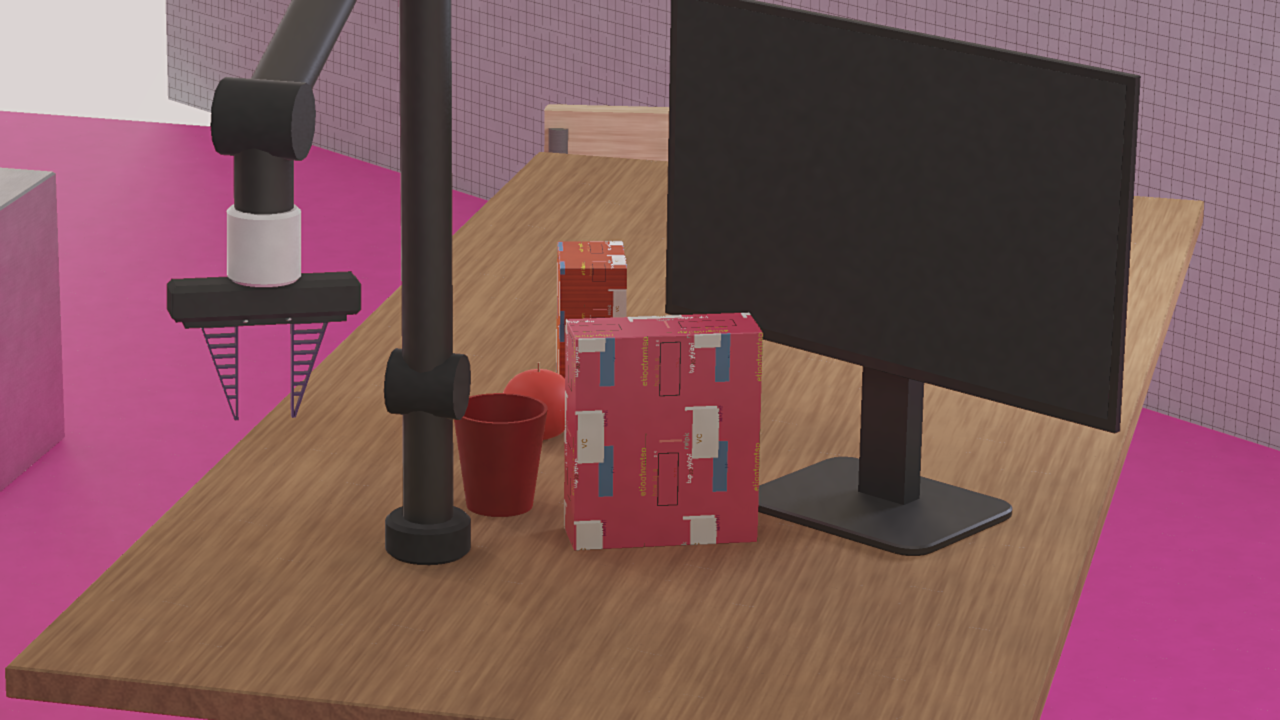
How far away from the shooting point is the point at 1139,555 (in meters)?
5.96

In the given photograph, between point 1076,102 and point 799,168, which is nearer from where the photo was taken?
point 1076,102

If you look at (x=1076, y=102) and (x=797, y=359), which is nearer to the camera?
(x=1076, y=102)

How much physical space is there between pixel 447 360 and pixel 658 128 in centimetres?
192.4

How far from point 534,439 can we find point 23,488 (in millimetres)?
2853

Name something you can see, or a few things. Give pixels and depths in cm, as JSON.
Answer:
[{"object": "monitor", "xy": [902, 235], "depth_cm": 344.2}, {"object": "cup", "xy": [500, 452], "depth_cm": 347.9}]

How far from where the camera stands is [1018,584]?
3.36 meters

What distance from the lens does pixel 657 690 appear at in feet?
10.22

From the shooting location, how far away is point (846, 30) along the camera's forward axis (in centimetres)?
343.2

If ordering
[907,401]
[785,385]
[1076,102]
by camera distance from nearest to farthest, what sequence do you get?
[1076,102]
[907,401]
[785,385]

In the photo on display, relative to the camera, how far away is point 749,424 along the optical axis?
3417 mm

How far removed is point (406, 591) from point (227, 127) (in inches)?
25.01

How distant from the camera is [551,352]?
13.114 ft

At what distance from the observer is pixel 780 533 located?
11.410ft

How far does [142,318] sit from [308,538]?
3720 mm

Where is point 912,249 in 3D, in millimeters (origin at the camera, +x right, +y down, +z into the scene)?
(253, -102, 3438)

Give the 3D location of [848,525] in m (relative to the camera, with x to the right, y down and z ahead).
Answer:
(0.195, 0.155, 3.472)

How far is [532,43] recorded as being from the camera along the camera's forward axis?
25.379 feet
